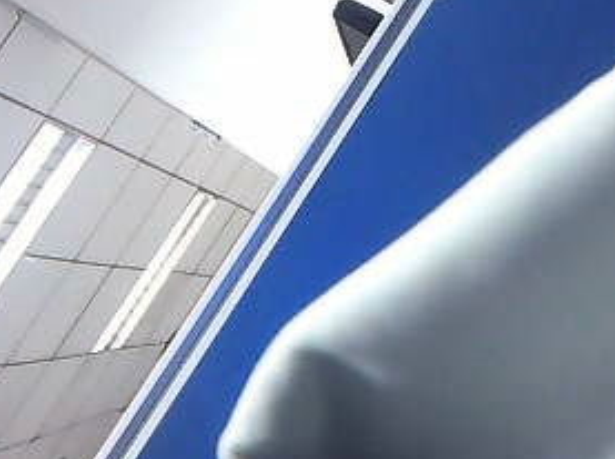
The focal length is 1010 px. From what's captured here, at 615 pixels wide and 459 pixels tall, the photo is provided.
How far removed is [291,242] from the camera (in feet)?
1.920

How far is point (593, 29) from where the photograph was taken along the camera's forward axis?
1.912 ft

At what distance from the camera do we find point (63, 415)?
4.266 metres

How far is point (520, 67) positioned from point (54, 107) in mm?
2602

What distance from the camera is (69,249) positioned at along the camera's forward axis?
140.43 inches

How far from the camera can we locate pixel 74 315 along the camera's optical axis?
12.716 ft

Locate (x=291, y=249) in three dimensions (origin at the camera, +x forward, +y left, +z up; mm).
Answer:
(585, 9, -11)

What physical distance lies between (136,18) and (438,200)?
206.5 cm

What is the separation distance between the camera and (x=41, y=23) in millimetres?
2761

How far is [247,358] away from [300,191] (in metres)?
0.098

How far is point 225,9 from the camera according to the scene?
2.502 metres

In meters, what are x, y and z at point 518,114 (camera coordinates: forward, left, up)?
(0.582, -0.124, 0.067)

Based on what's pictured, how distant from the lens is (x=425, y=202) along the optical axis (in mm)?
582

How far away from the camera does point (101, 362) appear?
4316 millimetres

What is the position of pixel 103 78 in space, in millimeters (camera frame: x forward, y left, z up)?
(3177, 637, 473)

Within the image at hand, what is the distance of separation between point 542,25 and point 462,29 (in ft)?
0.157
